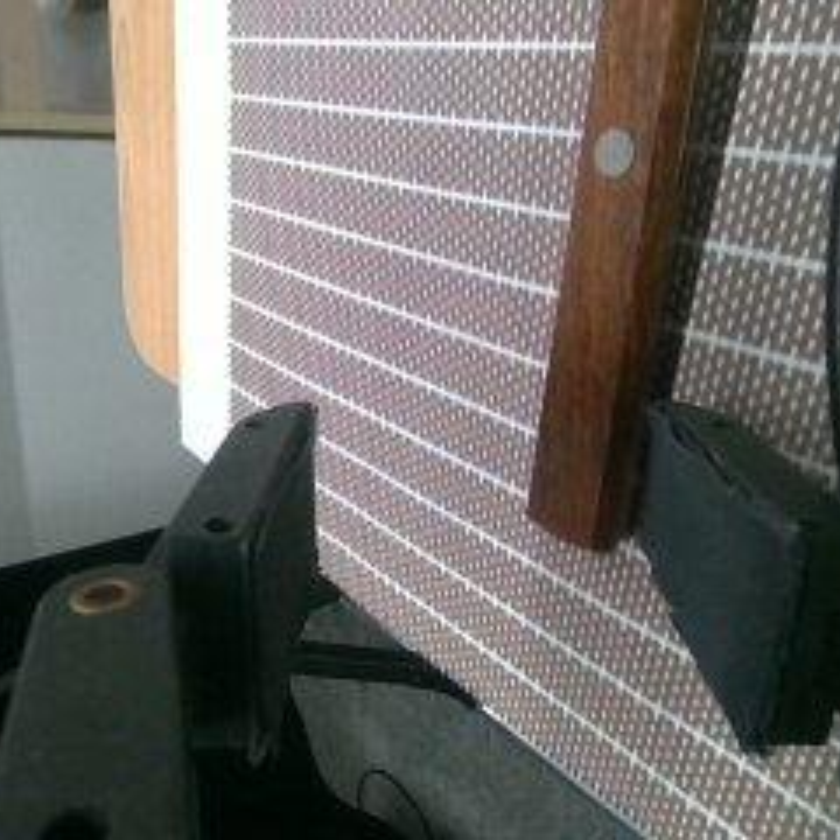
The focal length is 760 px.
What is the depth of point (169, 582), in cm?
7.1
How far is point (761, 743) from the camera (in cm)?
7.4
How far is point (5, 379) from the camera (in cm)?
113.0
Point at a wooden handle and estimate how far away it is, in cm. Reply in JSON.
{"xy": [610, 264], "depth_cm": 10.8}
